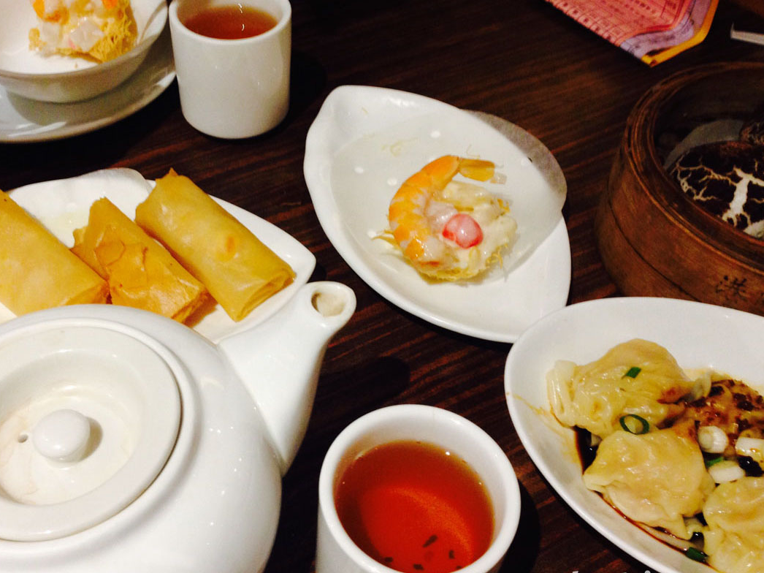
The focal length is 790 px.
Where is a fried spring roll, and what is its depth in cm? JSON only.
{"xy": [21, 257], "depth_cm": 38.7}
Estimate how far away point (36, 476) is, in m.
0.26
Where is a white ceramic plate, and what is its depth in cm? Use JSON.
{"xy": [60, 210], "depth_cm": 42.4}
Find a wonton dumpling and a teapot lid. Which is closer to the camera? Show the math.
Wonton dumpling: pixel (617, 389), depth ≈ 35.7 cm
Teapot lid: pixel (51, 429), depth ≈ 25.2 cm
Compare the depths: 25.2 < 35.7
Closer: teapot lid
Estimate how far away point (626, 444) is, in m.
0.34
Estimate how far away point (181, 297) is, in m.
0.38
